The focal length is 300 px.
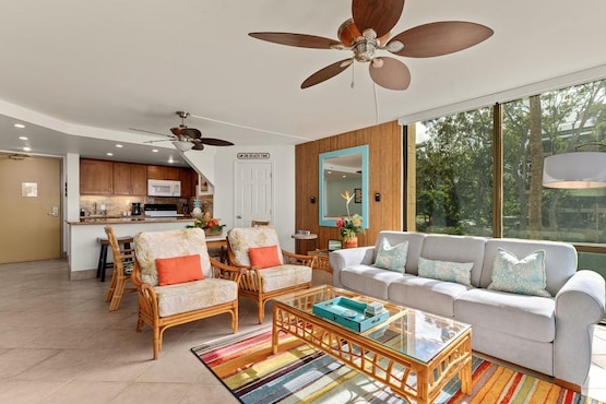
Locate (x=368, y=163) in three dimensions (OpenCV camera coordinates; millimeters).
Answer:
(1066, -621, 4759)

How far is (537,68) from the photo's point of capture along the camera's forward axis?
2689 millimetres

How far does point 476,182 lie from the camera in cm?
364

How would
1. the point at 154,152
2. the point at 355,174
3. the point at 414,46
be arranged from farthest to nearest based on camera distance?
the point at 154,152, the point at 355,174, the point at 414,46

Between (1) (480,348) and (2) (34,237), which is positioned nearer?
(1) (480,348)

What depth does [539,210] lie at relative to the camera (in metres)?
3.13

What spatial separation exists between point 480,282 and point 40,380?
143 inches

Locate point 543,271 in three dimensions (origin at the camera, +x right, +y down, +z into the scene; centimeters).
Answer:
(201, 58, 237)

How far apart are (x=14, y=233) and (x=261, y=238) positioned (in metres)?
5.98

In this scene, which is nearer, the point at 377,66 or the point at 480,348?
the point at 377,66

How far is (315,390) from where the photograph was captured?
190cm

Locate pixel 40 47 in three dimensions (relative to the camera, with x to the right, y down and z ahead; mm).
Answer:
(-2097, -1241, 2563)

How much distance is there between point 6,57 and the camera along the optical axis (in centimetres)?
274

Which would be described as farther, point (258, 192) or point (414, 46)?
point (258, 192)

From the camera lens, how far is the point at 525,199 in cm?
322

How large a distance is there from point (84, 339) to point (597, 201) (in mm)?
5024

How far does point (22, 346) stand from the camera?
2.67 meters

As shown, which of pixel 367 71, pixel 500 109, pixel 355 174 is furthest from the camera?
pixel 355 174

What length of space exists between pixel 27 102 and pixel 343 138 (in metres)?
4.28

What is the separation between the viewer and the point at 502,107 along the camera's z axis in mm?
3430

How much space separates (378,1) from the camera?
4.35 ft

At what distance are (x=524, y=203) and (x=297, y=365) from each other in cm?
299

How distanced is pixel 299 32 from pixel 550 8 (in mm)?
1672
